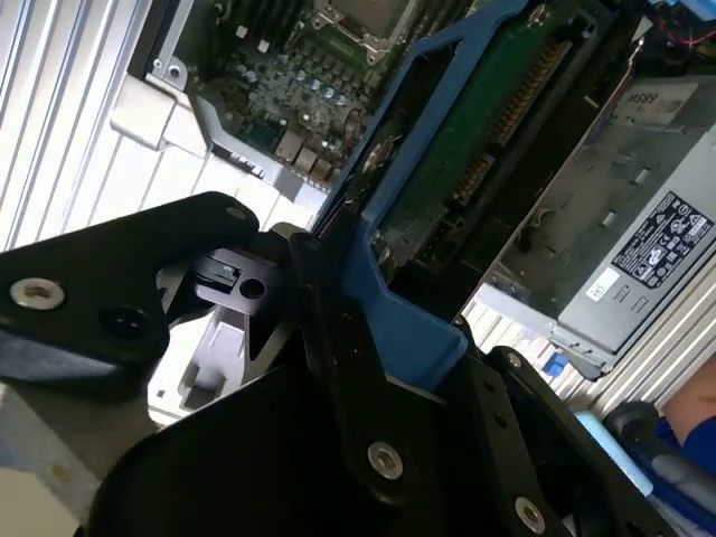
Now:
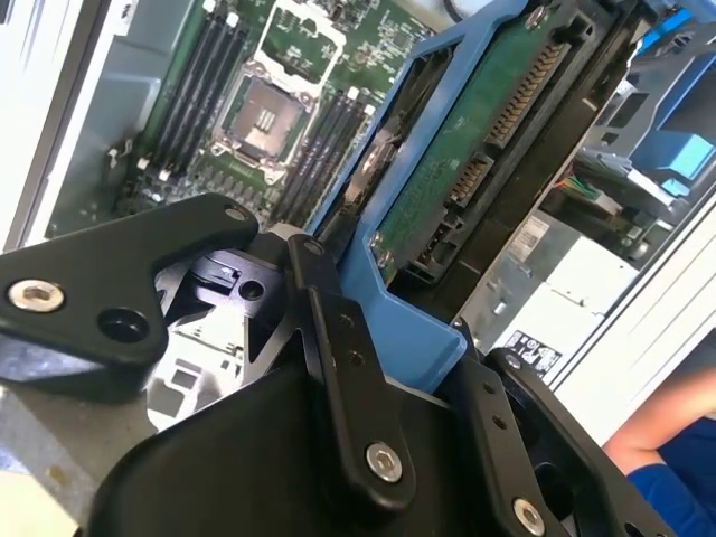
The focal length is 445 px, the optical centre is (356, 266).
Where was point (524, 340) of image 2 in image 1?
[674, 206]
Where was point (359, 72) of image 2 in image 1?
out of view
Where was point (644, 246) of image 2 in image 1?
out of view
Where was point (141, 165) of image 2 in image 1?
[240, 33]
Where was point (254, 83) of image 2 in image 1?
out of view
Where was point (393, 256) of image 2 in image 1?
moved
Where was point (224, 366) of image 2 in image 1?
hidden
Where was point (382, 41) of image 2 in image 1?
out of view
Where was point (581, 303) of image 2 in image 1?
out of view
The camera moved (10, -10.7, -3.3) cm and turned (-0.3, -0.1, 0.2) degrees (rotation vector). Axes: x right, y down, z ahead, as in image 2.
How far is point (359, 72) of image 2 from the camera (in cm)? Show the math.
Match in image 1: out of view, so can't triangulate
Depth by eye ≈ 40.8 cm
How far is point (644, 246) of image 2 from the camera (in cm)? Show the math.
Match in image 1: out of view, so can't triangulate
Depth by eye ≈ 34.7 cm
